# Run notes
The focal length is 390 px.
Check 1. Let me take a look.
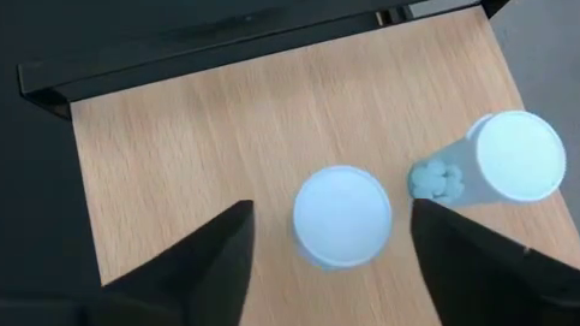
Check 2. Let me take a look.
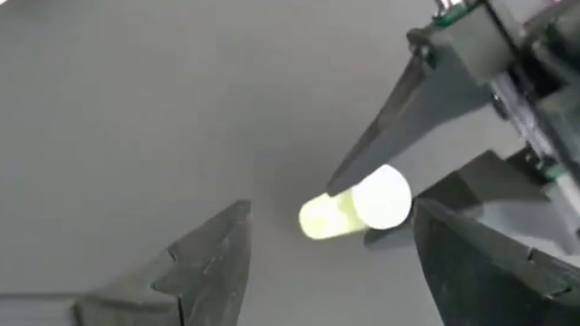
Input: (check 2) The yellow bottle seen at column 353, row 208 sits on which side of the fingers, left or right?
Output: right
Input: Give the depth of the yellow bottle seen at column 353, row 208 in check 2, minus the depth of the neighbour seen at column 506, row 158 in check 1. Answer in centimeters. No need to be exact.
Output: 6 centimeters
